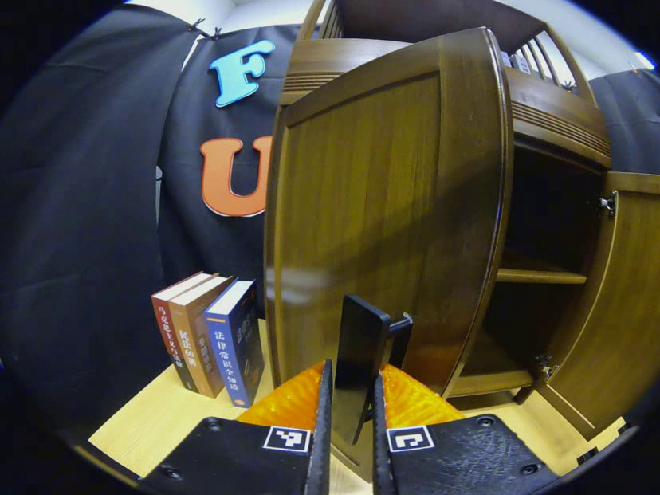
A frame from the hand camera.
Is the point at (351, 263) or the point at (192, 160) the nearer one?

point at (351, 263)

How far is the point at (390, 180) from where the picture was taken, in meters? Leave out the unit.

0.140

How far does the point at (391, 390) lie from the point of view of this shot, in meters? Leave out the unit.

0.095

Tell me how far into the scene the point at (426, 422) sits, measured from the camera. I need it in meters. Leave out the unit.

0.067

